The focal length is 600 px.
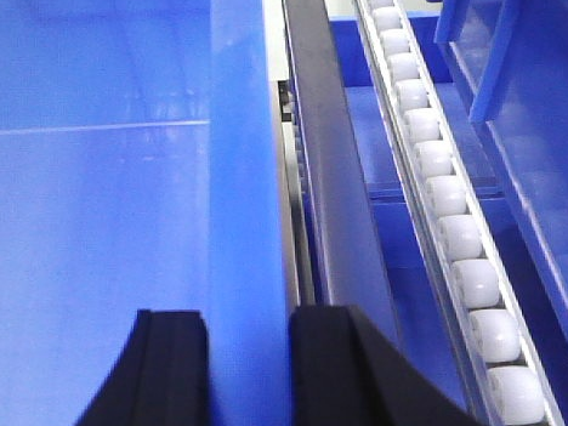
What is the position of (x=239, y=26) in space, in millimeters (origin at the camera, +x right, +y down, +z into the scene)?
(-15, -61, 194)

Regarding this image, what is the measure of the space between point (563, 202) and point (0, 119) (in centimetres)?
31.6

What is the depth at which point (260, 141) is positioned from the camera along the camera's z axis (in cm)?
15.8

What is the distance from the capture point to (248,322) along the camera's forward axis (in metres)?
0.115

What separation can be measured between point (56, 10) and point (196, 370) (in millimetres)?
233

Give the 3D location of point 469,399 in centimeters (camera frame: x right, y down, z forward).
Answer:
(10.4, 10.6, 35.7)

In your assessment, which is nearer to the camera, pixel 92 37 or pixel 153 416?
pixel 153 416

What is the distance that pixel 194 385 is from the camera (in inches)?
3.44

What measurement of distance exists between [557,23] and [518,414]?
0.208 m

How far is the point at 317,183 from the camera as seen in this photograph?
13.03 inches

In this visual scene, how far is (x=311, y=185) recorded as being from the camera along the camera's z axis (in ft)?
1.076

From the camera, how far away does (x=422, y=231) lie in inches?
16.70

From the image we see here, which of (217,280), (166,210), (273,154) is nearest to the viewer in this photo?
(217,280)

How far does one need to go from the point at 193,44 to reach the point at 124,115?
5.4cm

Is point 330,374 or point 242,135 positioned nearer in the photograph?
point 330,374

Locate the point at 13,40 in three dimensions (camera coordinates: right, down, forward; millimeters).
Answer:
(-128, -82, 276)

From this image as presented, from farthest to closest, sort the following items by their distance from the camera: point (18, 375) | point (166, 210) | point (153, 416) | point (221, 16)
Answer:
1. point (166, 210)
2. point (18, 375)
3. point (221, 16)
4. point (153, 416)

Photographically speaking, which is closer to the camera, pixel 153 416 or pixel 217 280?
pixel 153 416

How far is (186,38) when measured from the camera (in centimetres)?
30.1

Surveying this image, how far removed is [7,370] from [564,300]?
0.971ft

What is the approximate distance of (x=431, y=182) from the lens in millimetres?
434

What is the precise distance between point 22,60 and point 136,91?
5.8cm

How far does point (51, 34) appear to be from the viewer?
27.8cm
